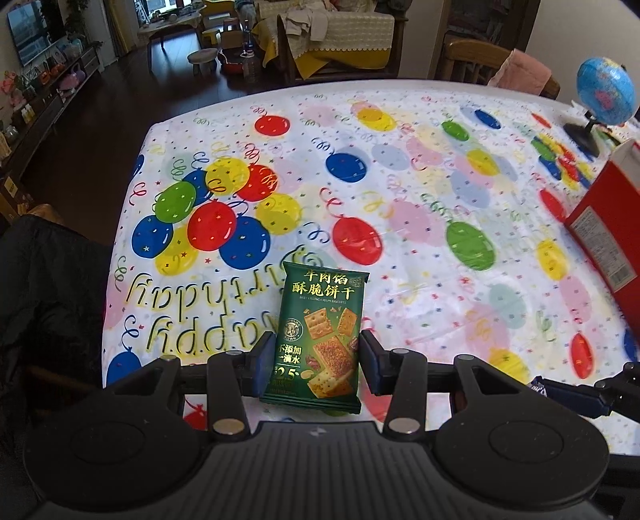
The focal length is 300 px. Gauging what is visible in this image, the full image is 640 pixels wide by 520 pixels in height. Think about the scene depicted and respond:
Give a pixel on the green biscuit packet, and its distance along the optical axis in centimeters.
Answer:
[321,331], 15.0 centimeters

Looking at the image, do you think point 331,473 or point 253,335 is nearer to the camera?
point 331,473

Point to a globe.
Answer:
(604,96)

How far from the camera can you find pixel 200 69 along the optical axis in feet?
6.893

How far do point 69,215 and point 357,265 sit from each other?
1.735 meters

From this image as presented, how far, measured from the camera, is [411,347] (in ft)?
0.627

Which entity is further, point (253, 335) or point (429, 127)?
point (429, 127)

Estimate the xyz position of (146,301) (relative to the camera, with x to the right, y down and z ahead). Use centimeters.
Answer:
(-13.1, 2.7, 20.2)

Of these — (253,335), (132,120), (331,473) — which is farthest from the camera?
(132,120)

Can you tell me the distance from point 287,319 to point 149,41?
327.4 cm

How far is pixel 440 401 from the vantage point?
0.545 ft

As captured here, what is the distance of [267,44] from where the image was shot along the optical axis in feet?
4.983

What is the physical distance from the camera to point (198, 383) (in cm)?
9.0

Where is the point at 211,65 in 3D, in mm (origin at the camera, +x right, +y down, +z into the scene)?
(-927, -1754, 2069)

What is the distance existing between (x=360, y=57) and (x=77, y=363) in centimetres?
203.7

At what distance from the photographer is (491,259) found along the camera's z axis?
230 millimetres

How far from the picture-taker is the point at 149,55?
2.190 metres

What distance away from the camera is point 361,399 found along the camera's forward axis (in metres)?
0.166

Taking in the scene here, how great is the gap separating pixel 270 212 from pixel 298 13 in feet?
5.537
